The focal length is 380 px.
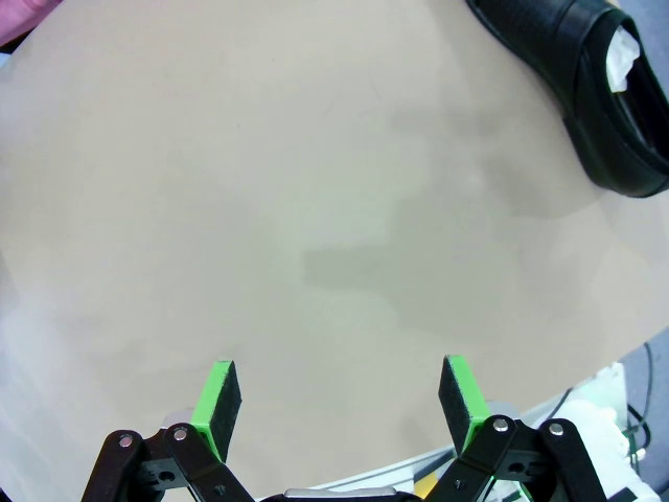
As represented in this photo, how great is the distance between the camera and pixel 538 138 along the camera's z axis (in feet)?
0.86

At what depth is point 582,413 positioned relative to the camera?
409 millimetres

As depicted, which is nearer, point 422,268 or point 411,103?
point 411,103

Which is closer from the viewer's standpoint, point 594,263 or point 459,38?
point 459,38

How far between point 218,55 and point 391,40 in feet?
0.46

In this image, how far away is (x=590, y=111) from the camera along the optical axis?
0.20 metres

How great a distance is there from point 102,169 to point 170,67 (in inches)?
4.44

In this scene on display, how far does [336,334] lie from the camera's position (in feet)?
1.02

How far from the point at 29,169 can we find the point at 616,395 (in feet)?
2.62

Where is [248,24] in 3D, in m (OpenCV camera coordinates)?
(-0.071, -0.191, 0.265)

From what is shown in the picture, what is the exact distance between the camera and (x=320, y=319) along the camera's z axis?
309 millimetres

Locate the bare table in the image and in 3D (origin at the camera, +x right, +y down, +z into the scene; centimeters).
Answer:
(260, 208), at (-5.8, -3.9, 29.5)

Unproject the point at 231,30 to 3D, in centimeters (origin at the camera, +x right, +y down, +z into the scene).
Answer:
(-8.5, -18.8, 26.7)

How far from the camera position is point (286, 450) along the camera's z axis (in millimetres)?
341

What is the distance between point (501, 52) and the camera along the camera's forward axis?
0.25 m

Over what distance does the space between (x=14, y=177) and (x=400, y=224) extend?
0.42 metres

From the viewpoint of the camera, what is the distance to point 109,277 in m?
0.32

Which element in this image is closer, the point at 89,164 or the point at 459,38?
the point at 459,38
